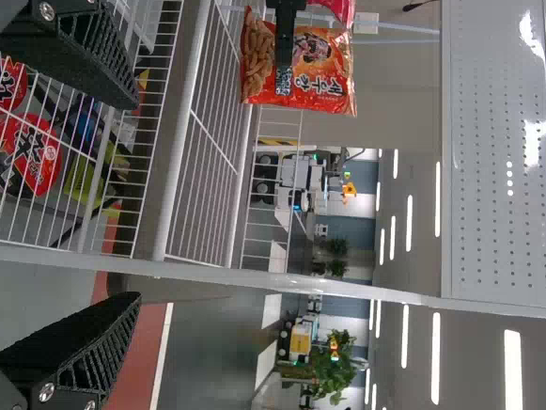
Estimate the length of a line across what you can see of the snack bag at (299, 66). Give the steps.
True span ≈ 14.4 cm
Opposite edges: (294, 108), (304, 26)
Span in pixels = √((304 − 294)² + (108 − 26)²) = 83 px
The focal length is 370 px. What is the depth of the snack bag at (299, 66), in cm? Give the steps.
Distance from the camera = focal length × true span / span in pixels = 370 × 14.4 / 83 = 64.2 cm
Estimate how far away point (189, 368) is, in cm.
303.0
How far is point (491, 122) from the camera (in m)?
0.627
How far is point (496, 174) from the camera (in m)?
0.604
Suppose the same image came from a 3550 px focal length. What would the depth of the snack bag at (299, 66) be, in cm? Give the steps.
Distance from the camera = focal length × true span / span in pixels = 3550 × 14.4 / 83 = 615.9 cm
